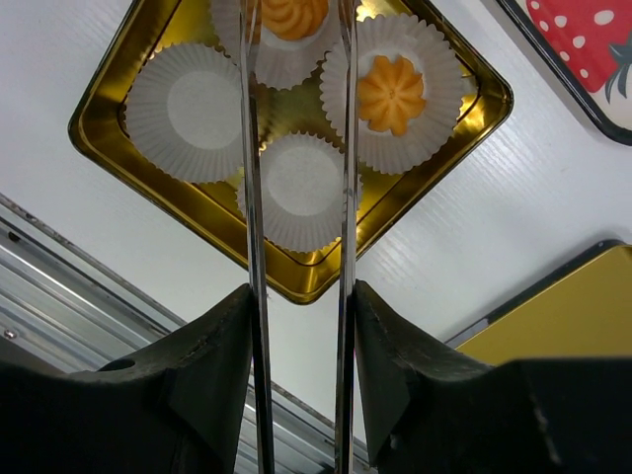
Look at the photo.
Is a small rightward camera yaw a good way to centre the white strawberry-printed tray at pixel column 583, row 37?
[A] yes [B] no
A
Should an alarm that triggers when the orange cookie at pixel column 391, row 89 is right of the gripper in the camera view stay silent?
[A] no [B] yes
A
After a horizontal flip of this photo, the gripper would be on which side of the orange cookie: left or right?
[A] left [B] right
B
